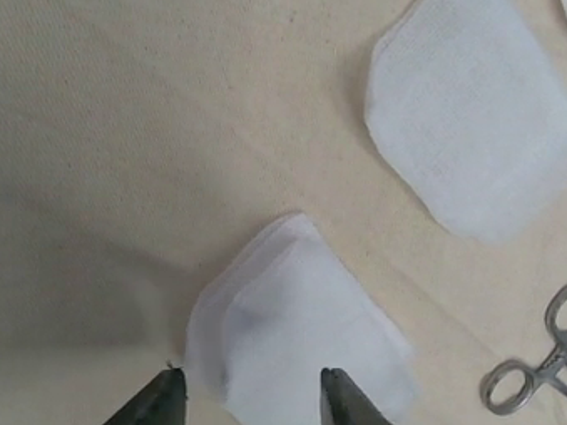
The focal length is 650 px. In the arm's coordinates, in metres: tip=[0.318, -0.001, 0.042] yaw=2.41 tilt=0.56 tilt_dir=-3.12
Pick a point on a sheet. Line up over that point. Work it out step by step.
Sheet: pixel (57, 79)
Going straight down, the gripper lands at: (217, 323)
Offset right in the image: about -0.031 m
Offset up in the image: about 0.064 m
Image right, in the arm's axes = (cos(yaw), sin(yaw)) = (cos(2.41), sin(2.41)) = (-0.744, 0.668)
Image up, in the arm's axes = (-sin(yaw), cos(yaw)) = (-0.668, -0.744)
Move = offset right * image right + offset up * image up = -0.031 * (-0.744, 0.668) + 0.064 * (-0.668, -0.744) = (-0.020, -0.068) m
Target = tip + move = (0.318, -0.001) + (-0.020, -0.068) = (0.298, -0.069) m
Distance to move = sqrt((-0.020)^2 + (-0.068)^2) = 0.071 m
Lined up before moving (within 0.02 m)? 0.071 >= 0.02, so no
